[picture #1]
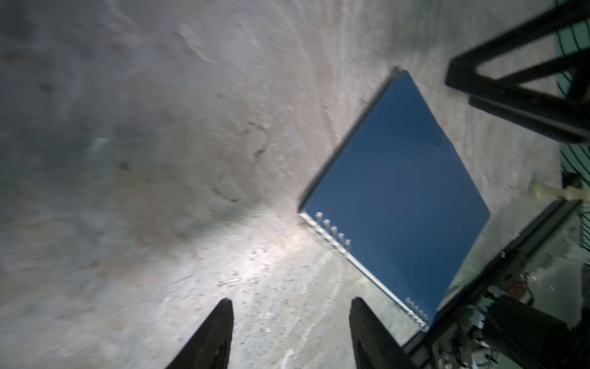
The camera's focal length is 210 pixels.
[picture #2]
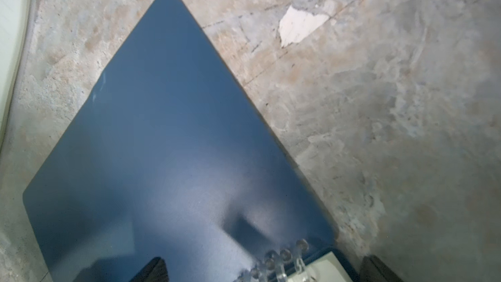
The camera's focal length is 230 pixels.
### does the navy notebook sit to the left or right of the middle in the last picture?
left

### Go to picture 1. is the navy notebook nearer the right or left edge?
right

